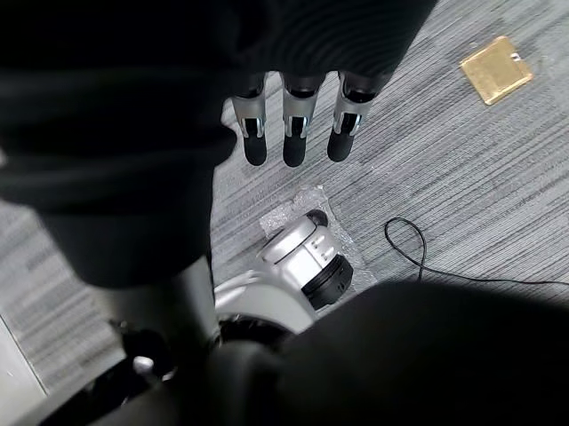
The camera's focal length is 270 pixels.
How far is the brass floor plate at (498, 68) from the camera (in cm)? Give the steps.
True span ≈ 11.6 cm
Edges: (473, 85), (518, 55)
Apparent span = √((518 - 473)² + (85 - 55)²) = 54 px
Distance from the camera = focal length × true span / apparent span = 270 × 11.6 / 54 = 58.0 cm
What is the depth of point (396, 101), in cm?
61.2
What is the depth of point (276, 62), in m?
0.067
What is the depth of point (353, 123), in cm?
14.9
